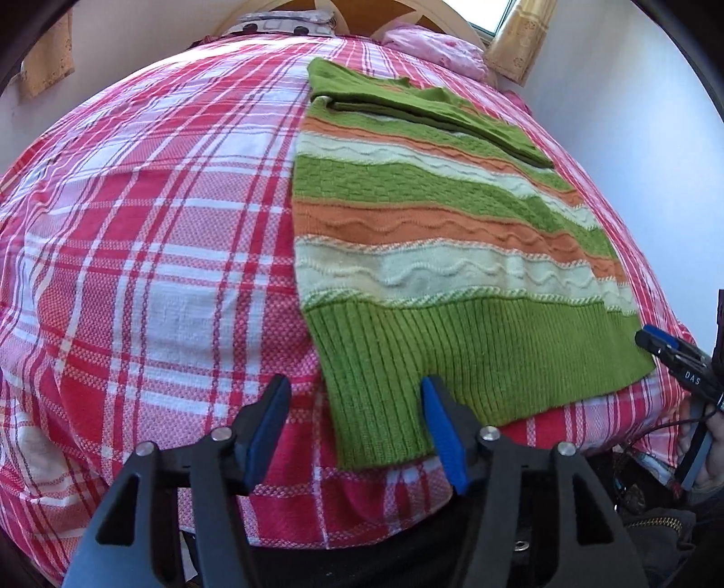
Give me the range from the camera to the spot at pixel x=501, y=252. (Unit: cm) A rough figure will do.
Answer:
Roughly 17 centimeters
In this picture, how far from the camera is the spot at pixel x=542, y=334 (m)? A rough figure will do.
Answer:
Roughly 0.15 meters
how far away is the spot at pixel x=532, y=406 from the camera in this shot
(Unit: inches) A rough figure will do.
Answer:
Roughly 5 inches
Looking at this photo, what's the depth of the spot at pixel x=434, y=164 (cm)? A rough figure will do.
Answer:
Roughly 21 centimeters
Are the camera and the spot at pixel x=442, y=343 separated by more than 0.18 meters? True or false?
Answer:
False
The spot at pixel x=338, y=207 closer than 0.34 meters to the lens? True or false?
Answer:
True
